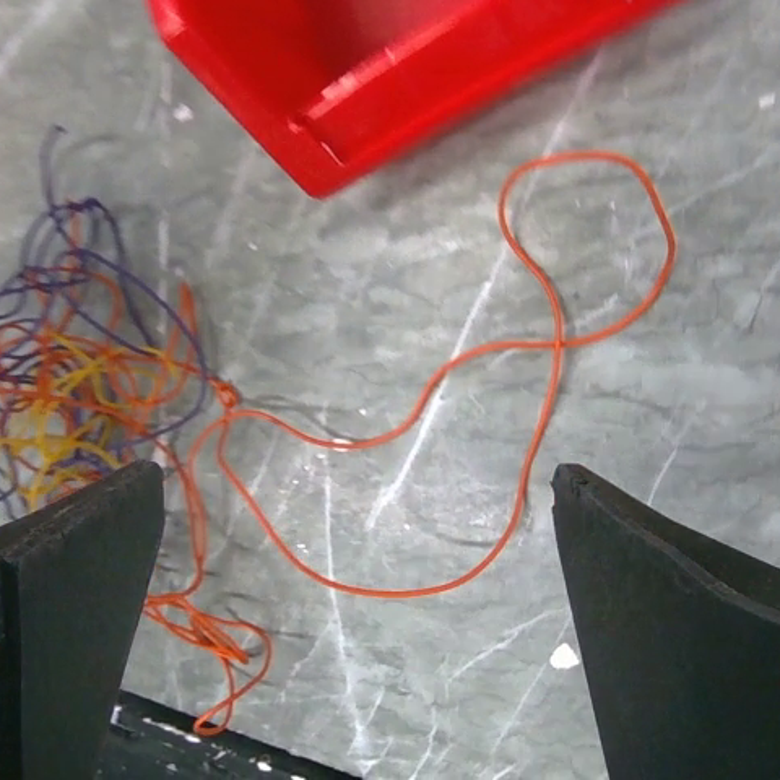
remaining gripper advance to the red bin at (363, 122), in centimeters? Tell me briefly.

I'd say 10.7 centimeters.

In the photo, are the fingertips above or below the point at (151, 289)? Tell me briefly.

In the photo, the fingertips are below the point at (151, 289).

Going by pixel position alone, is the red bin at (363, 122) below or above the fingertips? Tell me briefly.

In the picture, the red bin at (363, 122) is above the fingertips.

